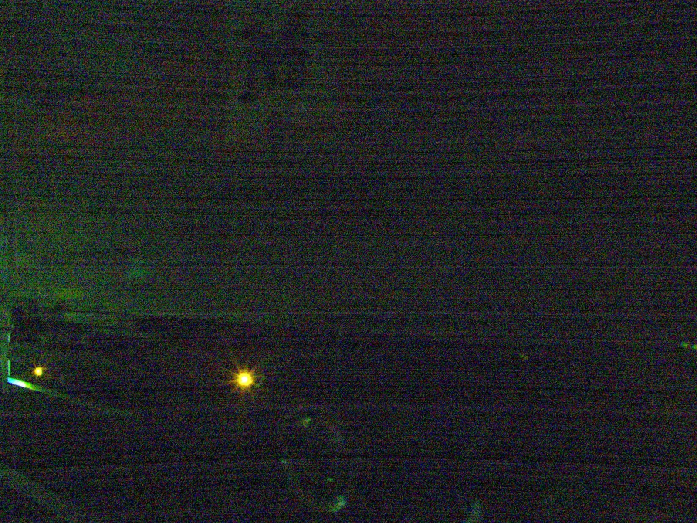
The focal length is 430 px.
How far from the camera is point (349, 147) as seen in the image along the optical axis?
83.7 inches

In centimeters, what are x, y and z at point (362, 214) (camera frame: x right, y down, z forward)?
(7, -21, 198)

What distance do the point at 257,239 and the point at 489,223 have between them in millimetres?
1321

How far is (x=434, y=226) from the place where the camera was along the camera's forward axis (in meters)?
1.88

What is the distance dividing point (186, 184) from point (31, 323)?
3213 millimetres

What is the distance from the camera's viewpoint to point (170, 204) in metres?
2.92

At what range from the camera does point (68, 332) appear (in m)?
4.05

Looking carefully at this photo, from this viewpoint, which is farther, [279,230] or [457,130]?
[279,230]

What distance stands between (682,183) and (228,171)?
2.22 meters

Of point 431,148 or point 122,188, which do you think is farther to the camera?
point 122,188

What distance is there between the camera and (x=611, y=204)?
149 centimetres

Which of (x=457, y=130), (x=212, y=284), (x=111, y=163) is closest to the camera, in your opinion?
(x=457, y=130)

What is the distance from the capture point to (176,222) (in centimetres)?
290

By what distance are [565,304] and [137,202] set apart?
286 cm

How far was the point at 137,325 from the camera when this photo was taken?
3.32 meters

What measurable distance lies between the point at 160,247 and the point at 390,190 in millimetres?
1790

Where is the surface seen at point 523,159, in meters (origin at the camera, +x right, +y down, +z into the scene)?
(0.69, -0.38, 1.66)

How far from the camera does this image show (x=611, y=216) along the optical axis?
1.50 m

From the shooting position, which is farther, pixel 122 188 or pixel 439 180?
pixel 122 188

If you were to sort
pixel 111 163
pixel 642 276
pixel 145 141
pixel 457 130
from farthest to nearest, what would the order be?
pixel 111 163 → pixel 145 141 → pixel 457 130 → pixel 642 276

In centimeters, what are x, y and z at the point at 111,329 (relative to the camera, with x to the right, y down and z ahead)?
(-193, 54, 359)

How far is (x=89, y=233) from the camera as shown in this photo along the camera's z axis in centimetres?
350

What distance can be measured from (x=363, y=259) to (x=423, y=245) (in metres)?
0.34
